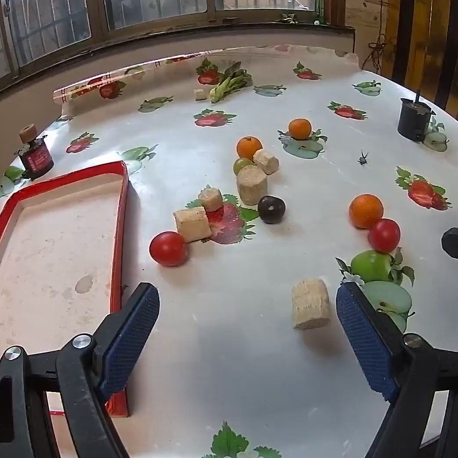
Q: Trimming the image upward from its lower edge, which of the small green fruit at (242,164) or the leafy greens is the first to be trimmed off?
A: the small green fruit
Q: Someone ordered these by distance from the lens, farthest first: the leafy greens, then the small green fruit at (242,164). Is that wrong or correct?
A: correct
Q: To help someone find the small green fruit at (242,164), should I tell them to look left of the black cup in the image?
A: yes
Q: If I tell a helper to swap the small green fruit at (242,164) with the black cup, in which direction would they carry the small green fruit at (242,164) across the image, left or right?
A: right
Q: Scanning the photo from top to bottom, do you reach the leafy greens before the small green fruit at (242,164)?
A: yes
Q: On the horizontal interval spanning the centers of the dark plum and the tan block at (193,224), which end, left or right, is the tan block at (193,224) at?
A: left
